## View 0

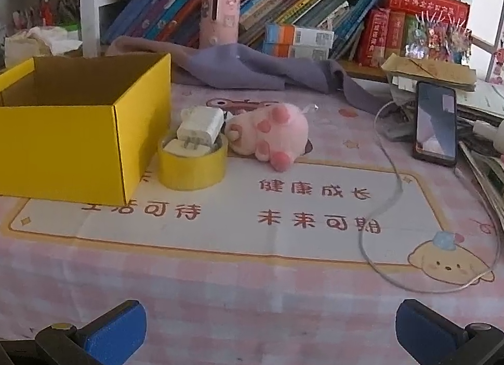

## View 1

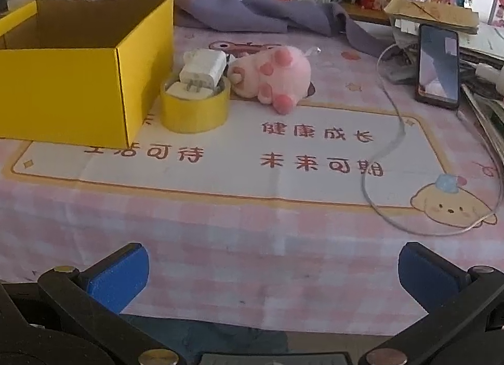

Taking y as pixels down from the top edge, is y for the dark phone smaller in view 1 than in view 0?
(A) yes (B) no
(A) yes

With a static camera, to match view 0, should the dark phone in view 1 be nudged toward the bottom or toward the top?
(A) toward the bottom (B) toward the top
(A) toward the bottom

